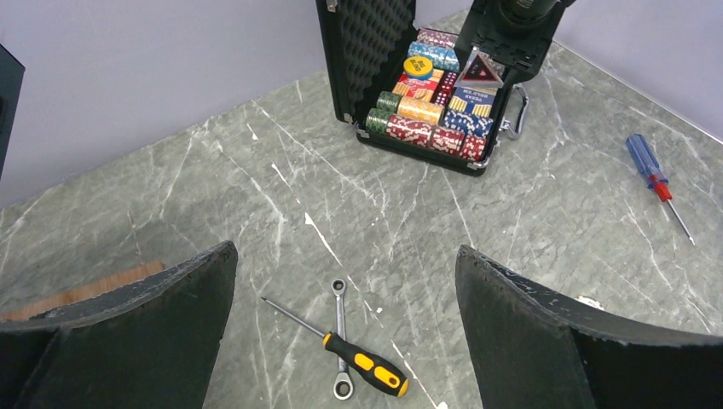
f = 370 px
**Question:** How much reach is still needed along the approach axis to get level with the yellow button seen at (362, 360)? I need it in centimeters.
**Answer:** Moving straight along its axis, the tool tip reaches the level of the yellow button seen at (362, 360) after 4.1 cm.

**Question:** Would the gripper have to move left or right to meet the wrench seen at (342, 383)?
**Answer:** To reach the wrench seen at (342, 383), the hand has to go left.

**Question:** Is the yellow-handled screwdriver seen at (383, 375) rightward of where the gripper currently is? (Y/N)
**Answer:** Y

**Question:** How much does the wrist need to advance for the fingertips to be even with the yellow-handled screwdriver seen at (383, 375)? I need it in centimeters.
**Answer:** The along-axis distance from the fingertips to the yellow-handled screwdriver seen at (383, 375) works out to 2.5 cm.

**Question:** Along the gripper's forward direction, how far do the fingertips have left to the wrench seen at (342, 383)? I need it in centimeters.
**Answer:** Depth-wise, along the approach, the wrench seen at (342, 383) lies in front of the fingers by 2.3 cm.

